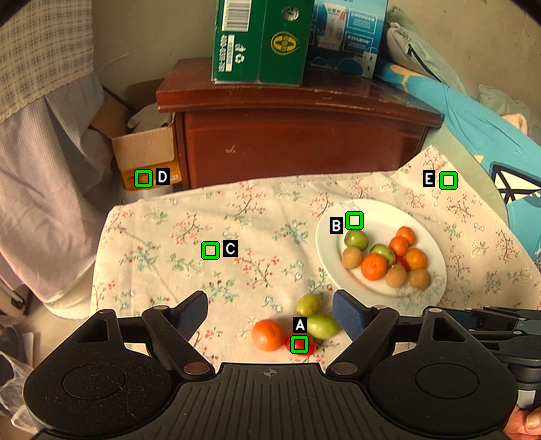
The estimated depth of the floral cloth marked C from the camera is 0.310 metres.
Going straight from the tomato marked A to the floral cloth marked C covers 0.159 metres.
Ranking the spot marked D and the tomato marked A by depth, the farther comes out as the spot marked D.
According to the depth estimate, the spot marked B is 0.361 metres from the camera.
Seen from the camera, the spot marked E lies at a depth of 0.382 metres.
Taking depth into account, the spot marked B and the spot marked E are 0.225 metres apart.
